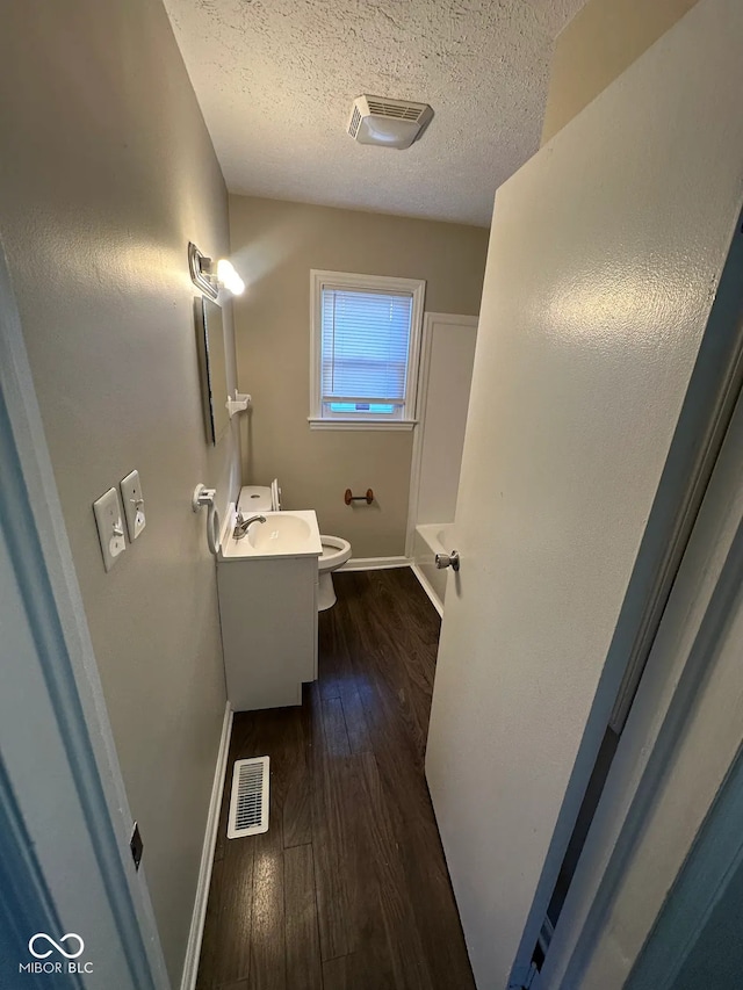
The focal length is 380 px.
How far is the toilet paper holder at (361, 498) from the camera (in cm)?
290.8
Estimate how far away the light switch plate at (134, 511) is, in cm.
73.2
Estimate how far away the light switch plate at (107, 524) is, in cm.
63.5
